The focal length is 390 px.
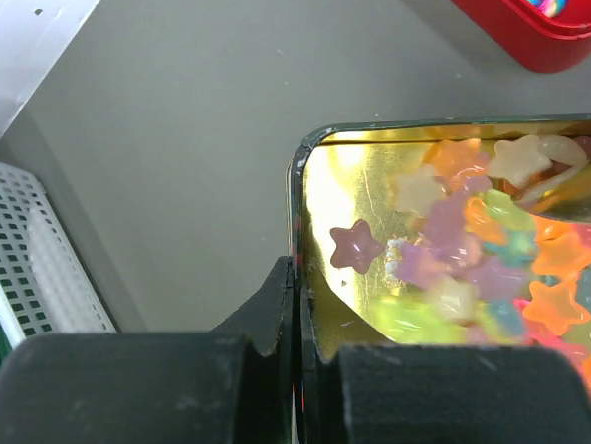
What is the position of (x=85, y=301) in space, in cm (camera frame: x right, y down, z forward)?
(-18.8, 7.1, 34.6)

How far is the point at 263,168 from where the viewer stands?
0.298m

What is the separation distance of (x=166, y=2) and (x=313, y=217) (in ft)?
0.911

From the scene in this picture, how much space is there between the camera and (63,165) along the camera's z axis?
38.6 cm

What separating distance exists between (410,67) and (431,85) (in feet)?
0.061

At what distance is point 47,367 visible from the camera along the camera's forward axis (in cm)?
3.3

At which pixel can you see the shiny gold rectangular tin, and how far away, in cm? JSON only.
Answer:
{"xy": [330, 206], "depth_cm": 15.3}

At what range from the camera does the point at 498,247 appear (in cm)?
15.5

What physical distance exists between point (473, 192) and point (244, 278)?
201mm

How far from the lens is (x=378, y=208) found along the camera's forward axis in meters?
0.153

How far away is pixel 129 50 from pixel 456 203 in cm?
32.1

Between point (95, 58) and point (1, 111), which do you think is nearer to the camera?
point (95, 58)

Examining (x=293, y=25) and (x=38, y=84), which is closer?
(x=293, y=25)

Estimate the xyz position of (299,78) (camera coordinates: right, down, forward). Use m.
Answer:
(0.003, -0.105, 0.282)

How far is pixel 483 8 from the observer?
210 millimetres

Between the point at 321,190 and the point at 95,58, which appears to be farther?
the point at 95,58

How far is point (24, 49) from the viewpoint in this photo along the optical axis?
1.166ft

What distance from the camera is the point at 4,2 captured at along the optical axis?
1.030 feet
